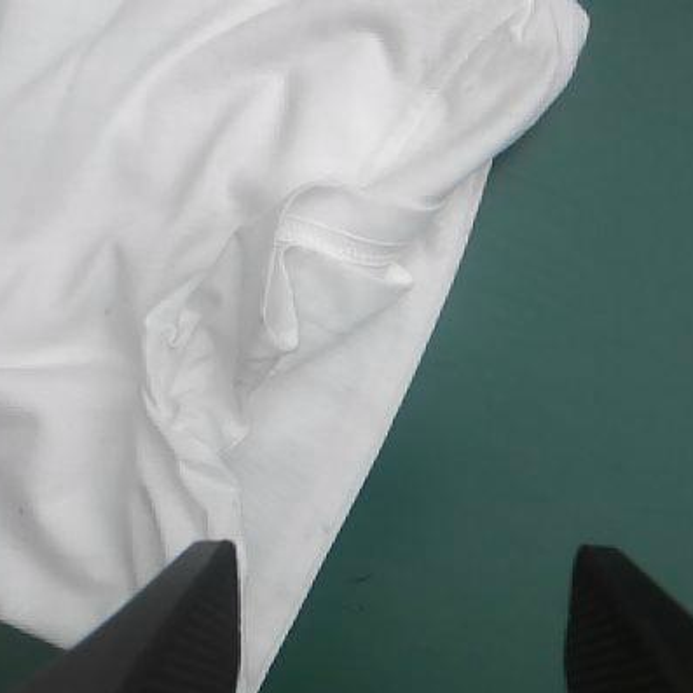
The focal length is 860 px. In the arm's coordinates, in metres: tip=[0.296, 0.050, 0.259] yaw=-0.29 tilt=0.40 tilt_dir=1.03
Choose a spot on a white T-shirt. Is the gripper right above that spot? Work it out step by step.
White T-shirt: at (150, 234)
Going straight down, the gripper lands at: (345, 484)
Error right in the image ≈ -0.066 m
Error up in the image ≈ 0.082 m
Image right, in the arm's axes = (cos(yaw), sin(yaw)) = (cos(-0.29), sin(-0.29)) = (0.958, -0.286)
Image up, in the arm's axes = (-sin(yaw), cos(yaw)) = (0.286, 0.958)
Move = error right · image right + error up · image up = -0.066 · (0.958, -0.286) + 0.082 · (0.286, 0.958) = (-0.040, 0.097) m
New position = tip + move = (0.296, 0.050) + (-0.040, 0.097) = (0.256, 0.147) m
Length of the move = √((-0.040)² + 0.097²) = 0.105 m
Lined up (within 0.02 m)? 0.105 ≥ 0.02, so no
